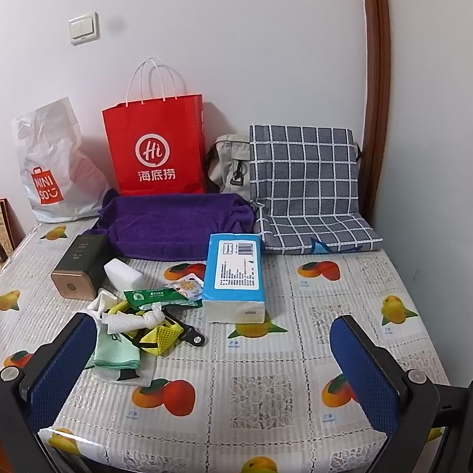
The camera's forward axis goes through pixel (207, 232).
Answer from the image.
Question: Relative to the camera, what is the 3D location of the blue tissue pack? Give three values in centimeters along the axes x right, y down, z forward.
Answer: (2.8, 8.1, 38.2)

